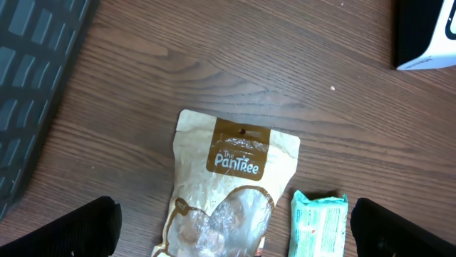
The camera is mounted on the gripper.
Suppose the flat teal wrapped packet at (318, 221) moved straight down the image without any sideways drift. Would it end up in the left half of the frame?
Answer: no
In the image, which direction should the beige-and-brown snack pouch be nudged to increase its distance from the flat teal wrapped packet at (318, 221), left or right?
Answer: left
